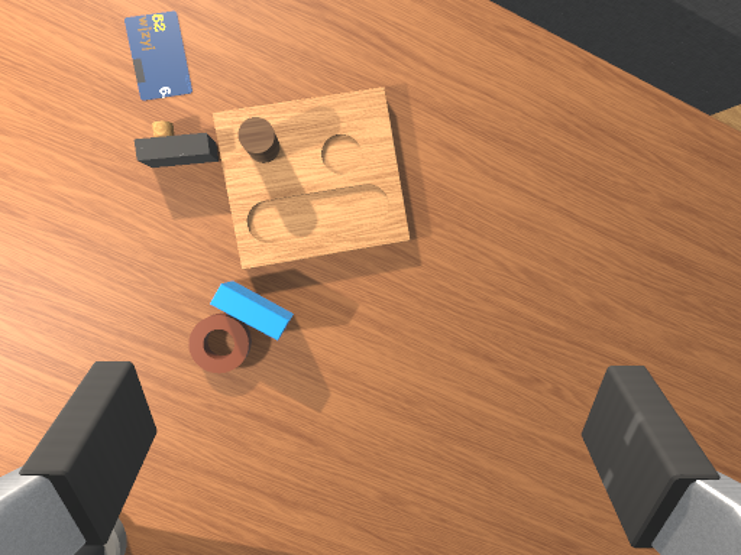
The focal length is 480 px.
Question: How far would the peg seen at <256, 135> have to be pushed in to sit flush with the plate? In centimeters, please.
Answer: 4.8

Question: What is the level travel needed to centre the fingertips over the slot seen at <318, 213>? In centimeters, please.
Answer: 8.3

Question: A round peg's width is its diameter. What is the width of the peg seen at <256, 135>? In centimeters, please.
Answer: 3.4

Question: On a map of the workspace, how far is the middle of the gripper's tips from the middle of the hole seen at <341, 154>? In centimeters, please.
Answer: 14.2

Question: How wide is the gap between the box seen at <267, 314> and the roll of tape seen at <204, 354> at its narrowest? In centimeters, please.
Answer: 1.0

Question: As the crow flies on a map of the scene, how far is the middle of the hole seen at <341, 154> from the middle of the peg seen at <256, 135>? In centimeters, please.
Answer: 8.1

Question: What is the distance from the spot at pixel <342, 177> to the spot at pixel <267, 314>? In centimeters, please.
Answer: 16.3

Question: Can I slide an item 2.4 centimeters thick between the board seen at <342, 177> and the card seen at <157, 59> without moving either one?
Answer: yes

